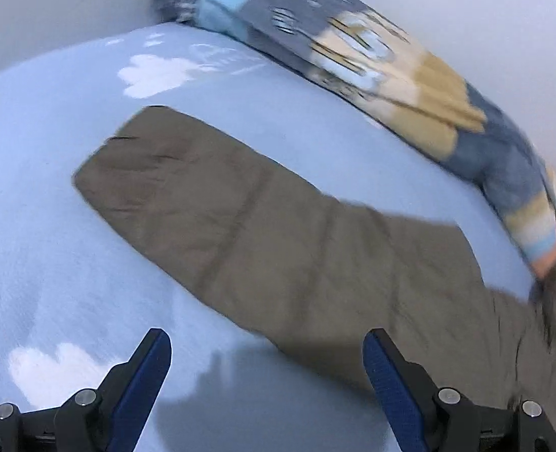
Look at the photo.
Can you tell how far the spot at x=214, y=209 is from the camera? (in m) 0.238 metres
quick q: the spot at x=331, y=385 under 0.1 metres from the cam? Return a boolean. False
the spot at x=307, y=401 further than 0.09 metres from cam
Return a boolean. True
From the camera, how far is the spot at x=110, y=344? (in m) 0.174 metres
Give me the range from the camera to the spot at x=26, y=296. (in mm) 166 millimetres
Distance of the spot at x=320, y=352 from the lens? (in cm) 19.9 centimetres
